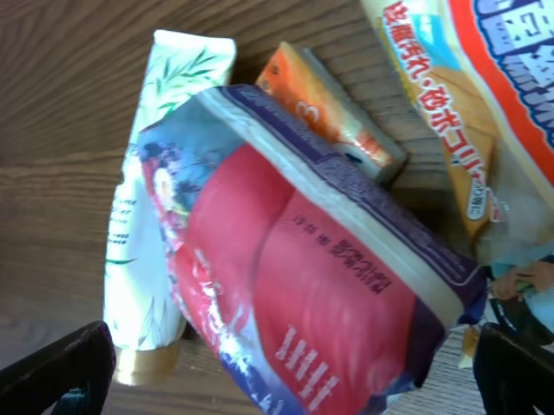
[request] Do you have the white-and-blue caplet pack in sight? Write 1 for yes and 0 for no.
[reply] 0
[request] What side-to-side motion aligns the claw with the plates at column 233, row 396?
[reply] I don't see the plates anywhere in the frame.
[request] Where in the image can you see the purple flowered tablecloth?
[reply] I can't see the purple flowered tablecloth here.
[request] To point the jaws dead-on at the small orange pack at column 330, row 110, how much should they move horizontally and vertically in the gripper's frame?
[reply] Approximately 0.016 m right and 0.042 m up.
